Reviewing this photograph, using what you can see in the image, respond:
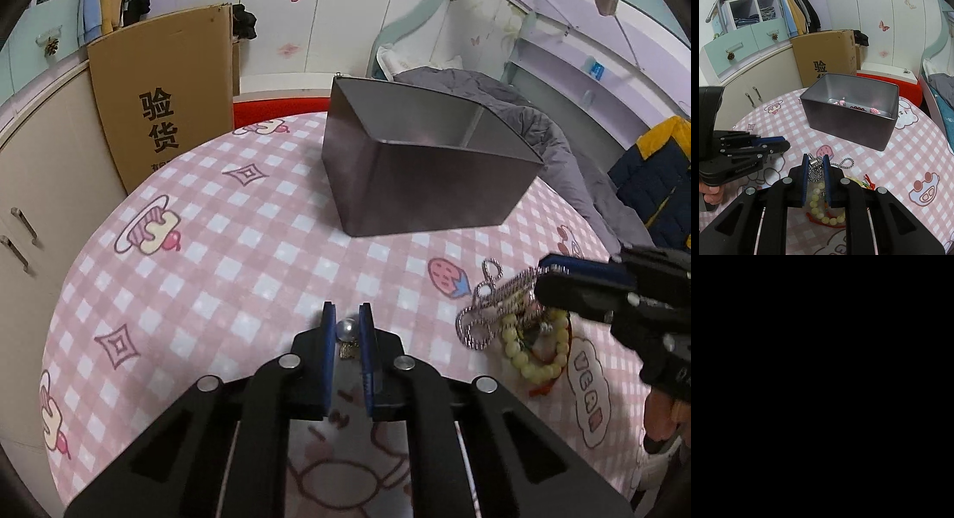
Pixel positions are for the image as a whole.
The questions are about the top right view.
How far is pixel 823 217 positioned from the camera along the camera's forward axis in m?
0.117

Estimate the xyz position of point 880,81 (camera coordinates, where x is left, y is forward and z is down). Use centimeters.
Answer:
(-9.6, 18.8, -8.1)

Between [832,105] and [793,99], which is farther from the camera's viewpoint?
[793,99]

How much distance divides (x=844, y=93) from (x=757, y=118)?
0.722ft

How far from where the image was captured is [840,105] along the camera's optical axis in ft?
0.500

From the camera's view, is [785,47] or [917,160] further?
[785,47]

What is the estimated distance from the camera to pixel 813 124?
0.214 meters

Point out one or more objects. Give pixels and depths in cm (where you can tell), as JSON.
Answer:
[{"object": "silver ball chain", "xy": [815, 170]}, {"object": "open metal tin", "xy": [847, 125], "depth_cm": 17.3}, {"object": "yellow bead bracelet", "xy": [823, 216]}]

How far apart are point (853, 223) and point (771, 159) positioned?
0.182 m

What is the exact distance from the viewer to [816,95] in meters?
0.221

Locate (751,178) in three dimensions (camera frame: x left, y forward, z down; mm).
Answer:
(126, 164, 88)

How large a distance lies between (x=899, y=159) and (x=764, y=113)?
0.314 m

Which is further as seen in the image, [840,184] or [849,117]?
[849,117]

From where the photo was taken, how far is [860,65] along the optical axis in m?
1.105

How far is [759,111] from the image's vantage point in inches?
11.51

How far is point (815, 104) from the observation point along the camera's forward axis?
0.174 metres

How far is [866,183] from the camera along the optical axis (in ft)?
0.477

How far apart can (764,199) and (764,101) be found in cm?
83.4
